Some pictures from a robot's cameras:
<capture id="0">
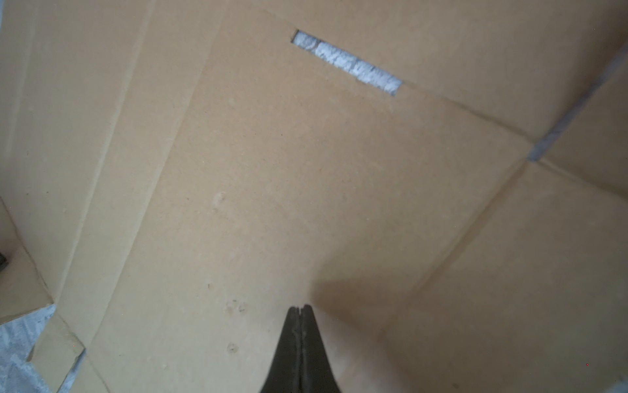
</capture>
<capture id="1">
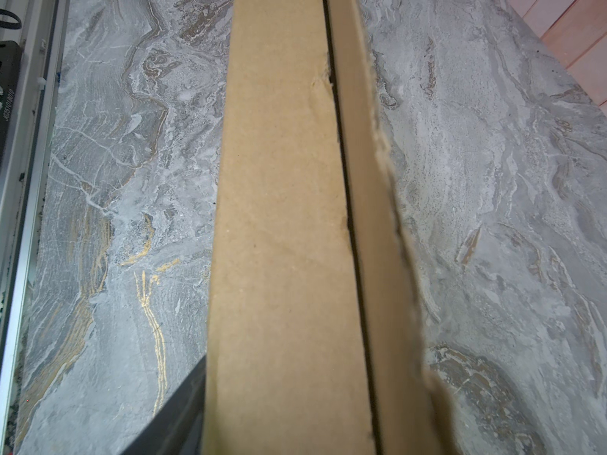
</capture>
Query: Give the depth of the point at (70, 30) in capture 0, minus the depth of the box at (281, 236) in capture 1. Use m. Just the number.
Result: 0.109
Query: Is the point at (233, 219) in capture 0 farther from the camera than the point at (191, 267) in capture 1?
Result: Nope.
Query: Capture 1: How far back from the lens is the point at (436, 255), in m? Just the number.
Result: 0.272
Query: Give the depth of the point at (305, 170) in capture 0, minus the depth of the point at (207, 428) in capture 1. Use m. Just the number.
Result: 0.044
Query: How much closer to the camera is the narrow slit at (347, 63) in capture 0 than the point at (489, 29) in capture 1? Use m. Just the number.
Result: 0.319
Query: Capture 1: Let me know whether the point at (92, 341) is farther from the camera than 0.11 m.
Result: Yep.
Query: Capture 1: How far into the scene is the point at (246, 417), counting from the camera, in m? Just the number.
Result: 0.063
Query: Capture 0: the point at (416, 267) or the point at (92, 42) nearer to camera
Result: point at (416, 267)
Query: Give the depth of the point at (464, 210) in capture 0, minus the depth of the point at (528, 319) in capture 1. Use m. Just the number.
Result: -0.174
